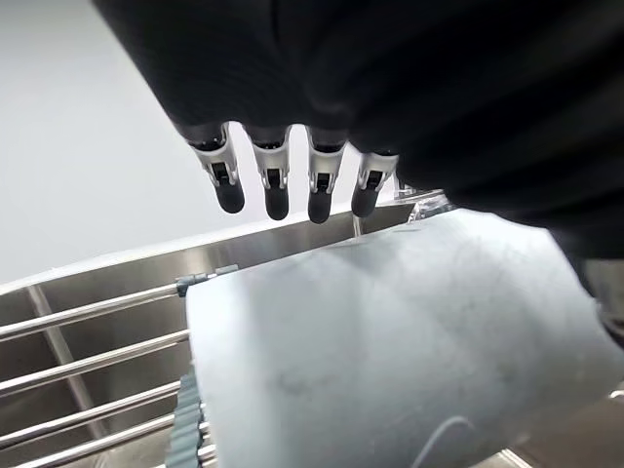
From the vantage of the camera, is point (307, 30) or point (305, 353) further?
point (305, 353)

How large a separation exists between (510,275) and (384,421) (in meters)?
0.056

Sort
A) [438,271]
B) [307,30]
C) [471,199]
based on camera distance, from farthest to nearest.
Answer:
1. [438,271]
2. [471,199]
3. [307,30]

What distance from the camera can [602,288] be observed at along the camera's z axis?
6.7 centimetres

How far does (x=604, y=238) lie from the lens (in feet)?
0.206

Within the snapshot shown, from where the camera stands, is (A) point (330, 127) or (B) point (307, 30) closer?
(B) point (307, 30)

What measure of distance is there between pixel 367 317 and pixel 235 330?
0.040m

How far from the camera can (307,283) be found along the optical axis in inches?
3.85

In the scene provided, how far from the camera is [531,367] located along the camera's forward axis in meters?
0.081

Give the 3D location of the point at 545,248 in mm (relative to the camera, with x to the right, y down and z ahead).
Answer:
(70, 2, 91)

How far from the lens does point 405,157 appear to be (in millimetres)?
69

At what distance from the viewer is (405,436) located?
0.074 metres

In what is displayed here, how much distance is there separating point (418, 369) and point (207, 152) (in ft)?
0.327

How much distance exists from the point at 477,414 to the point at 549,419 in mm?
23

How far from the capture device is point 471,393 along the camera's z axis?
79 mm

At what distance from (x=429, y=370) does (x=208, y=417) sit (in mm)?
60

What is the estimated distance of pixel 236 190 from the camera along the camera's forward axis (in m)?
0.140

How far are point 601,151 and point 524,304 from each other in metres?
0.051

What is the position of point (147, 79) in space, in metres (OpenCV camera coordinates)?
(-0.040, -0.038, 0.070)

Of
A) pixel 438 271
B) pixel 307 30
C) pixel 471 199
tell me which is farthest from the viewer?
pixel 438 271

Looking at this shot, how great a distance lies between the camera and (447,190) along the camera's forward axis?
70 millimetres

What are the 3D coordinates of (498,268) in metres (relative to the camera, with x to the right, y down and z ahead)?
(0.055, 0.009, 0.090)
